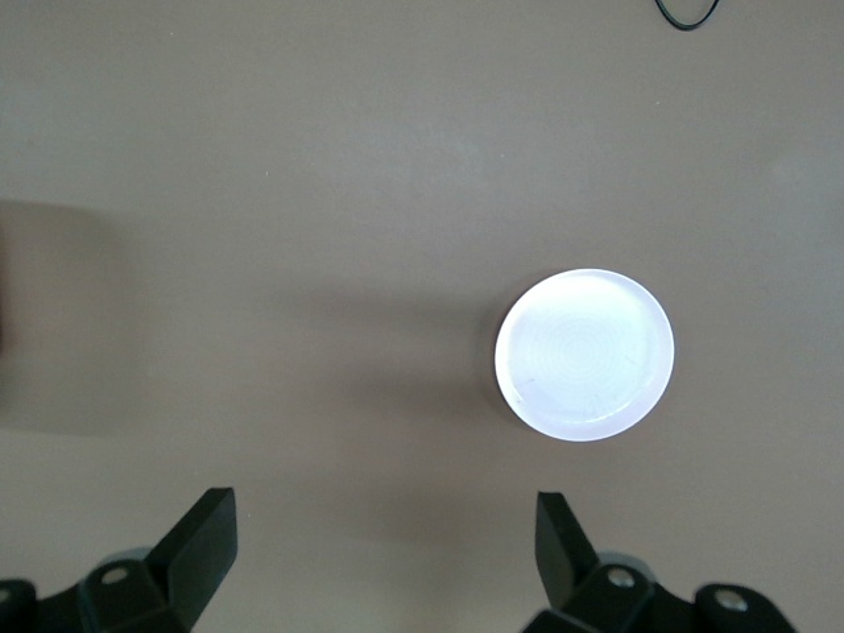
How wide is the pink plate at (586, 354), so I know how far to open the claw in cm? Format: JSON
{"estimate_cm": 18.6}
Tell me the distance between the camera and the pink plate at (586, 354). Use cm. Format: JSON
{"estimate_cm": 54.3}
